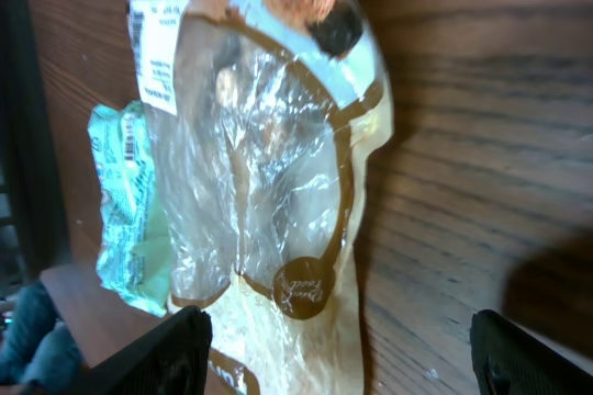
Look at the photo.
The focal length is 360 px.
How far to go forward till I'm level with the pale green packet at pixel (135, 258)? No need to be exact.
About 9 cm.
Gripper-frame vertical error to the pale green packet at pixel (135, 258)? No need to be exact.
Down 4 cm.
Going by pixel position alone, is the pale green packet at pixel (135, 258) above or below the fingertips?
Above.
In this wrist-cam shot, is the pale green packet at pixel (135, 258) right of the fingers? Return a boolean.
False
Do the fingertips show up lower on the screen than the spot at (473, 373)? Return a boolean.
False.
